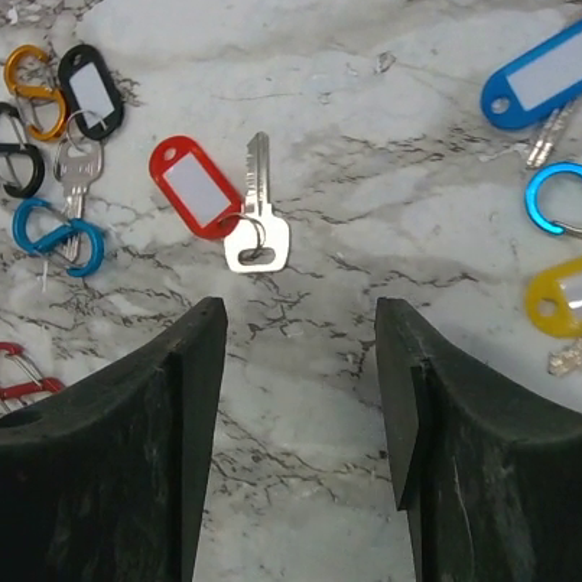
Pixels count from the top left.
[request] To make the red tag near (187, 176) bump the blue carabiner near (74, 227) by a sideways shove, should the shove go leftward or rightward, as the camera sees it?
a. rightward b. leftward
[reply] b
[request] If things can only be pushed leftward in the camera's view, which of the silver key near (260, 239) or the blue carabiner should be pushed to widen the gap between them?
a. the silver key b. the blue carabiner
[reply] b
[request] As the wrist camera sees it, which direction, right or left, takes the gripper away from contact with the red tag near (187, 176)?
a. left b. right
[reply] b
